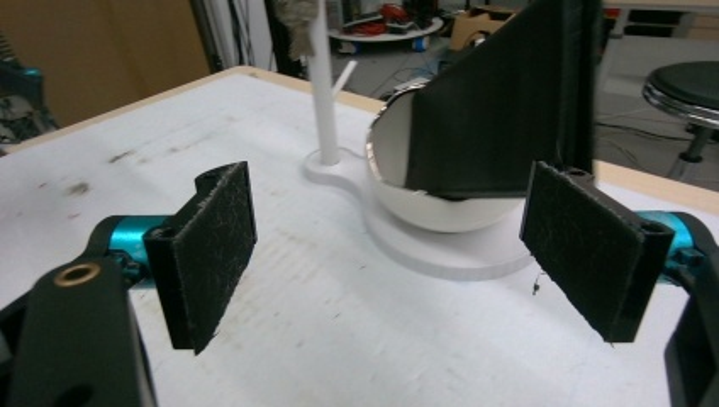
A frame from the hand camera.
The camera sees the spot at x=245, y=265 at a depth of 104 mm.
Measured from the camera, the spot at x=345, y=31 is 2855 mm away.
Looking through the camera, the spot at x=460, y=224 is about 273 mm away.
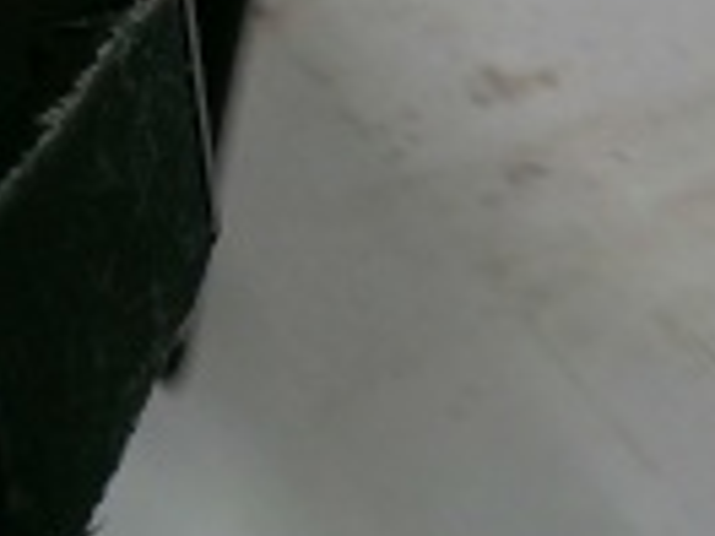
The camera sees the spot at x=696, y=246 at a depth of 227 mm.
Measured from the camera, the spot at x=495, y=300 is 231 mm away.
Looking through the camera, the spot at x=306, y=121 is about 280 mm away.
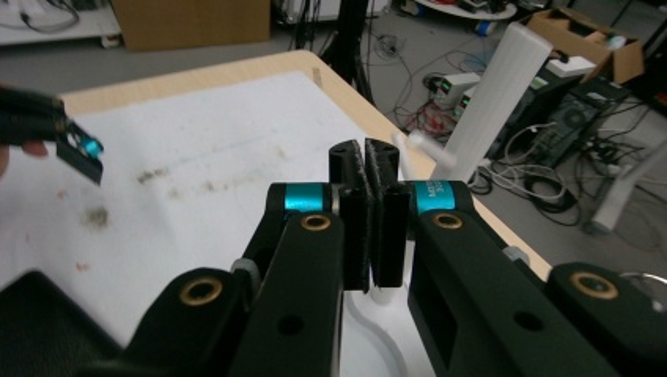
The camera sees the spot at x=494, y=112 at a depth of 162 mm.
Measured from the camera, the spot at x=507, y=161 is 1548 mm away.
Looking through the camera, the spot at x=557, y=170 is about 1577 mm away.
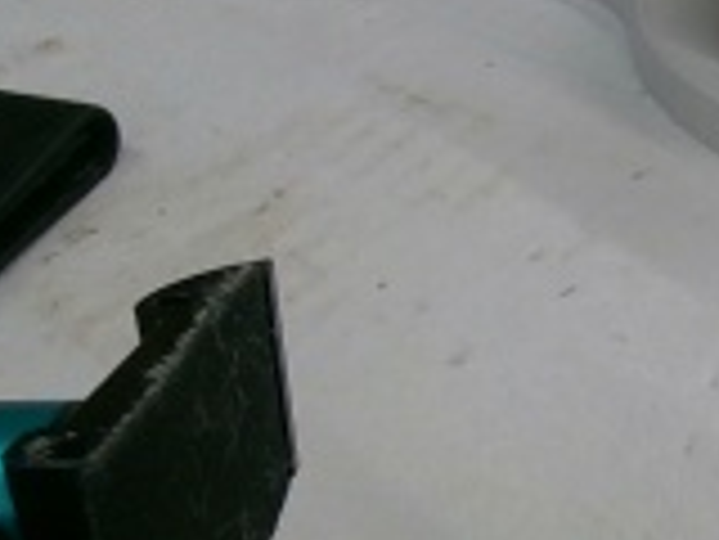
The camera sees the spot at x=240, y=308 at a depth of 105 mm.
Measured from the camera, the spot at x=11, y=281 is 258 mm away.
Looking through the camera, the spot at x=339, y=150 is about 280 mm away.
